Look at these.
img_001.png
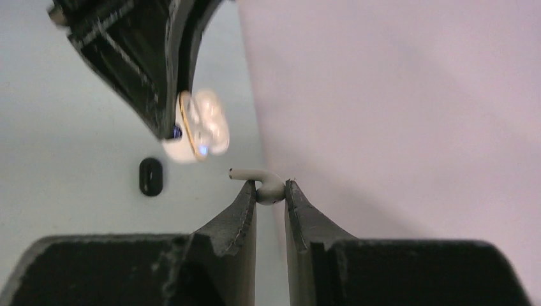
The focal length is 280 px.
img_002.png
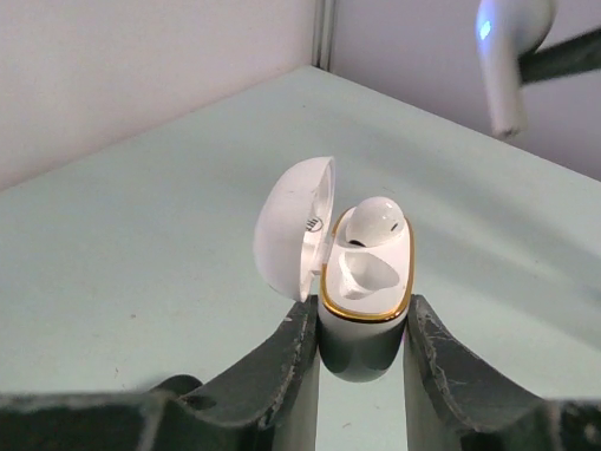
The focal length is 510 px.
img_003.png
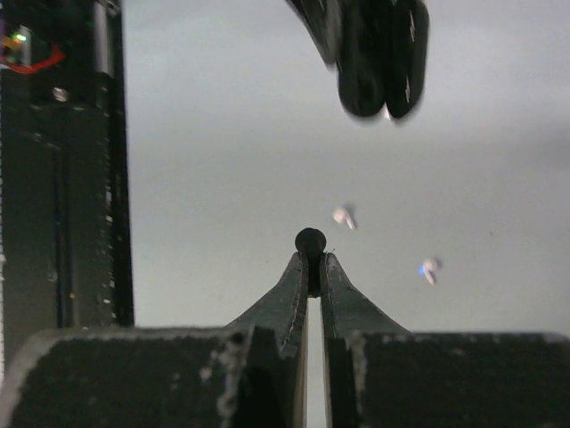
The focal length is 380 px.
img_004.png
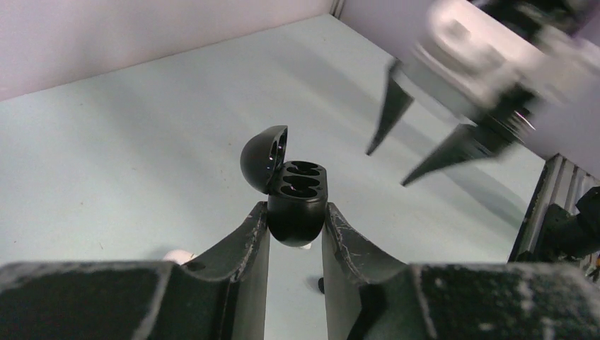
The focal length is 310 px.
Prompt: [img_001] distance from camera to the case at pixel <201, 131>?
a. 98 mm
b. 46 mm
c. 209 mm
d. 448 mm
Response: c.

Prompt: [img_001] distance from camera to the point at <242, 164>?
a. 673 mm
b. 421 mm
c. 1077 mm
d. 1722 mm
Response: a.

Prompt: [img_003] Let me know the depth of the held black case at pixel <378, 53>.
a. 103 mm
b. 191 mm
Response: b.

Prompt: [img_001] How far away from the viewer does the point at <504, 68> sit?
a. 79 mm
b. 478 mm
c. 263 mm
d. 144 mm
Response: b.

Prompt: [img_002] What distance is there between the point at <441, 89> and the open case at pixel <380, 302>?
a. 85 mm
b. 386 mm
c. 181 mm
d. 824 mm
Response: d.

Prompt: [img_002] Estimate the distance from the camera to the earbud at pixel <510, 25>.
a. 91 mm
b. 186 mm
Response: a.

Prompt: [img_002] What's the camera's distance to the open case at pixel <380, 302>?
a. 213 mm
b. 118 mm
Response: b.

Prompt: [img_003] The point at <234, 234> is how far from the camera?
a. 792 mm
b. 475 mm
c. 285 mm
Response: b.

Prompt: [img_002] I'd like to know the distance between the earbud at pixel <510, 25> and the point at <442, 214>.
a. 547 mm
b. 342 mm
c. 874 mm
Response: a.

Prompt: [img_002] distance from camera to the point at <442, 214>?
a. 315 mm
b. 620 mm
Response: b.

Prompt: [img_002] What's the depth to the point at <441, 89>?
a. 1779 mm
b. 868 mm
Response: b.

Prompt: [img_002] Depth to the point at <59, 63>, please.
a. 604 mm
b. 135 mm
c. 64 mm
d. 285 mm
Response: a.

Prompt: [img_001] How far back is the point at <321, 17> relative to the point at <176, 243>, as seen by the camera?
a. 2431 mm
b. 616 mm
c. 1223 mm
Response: b.

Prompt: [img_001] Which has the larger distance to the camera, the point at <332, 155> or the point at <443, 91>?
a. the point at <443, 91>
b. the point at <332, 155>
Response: b.

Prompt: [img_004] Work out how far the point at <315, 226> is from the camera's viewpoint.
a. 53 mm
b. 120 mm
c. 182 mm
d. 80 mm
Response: b.

